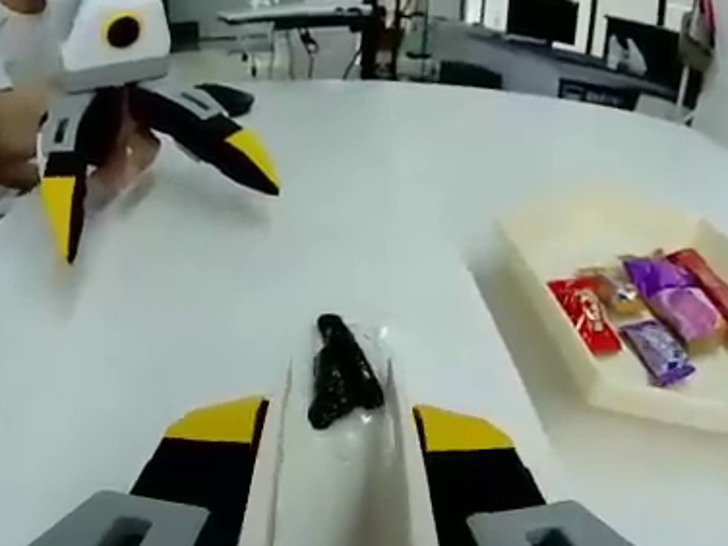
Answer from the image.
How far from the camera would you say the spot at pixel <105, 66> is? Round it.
Its depth is about 21 centimetres.
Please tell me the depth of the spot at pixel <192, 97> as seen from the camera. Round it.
Roughly 25 centimetres from the viewpoint.
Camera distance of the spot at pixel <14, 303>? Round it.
The depth is 17 centimetres.
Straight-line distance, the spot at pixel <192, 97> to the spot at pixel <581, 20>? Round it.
Roughly 495 centimetres in a straight line.
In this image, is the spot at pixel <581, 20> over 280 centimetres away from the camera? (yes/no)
Yes
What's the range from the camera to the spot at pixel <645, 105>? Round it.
The camera is 185 centimetres from the spot at pixel <645, 105>.
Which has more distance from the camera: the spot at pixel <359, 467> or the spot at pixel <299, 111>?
the spot at pixel <299, 111>
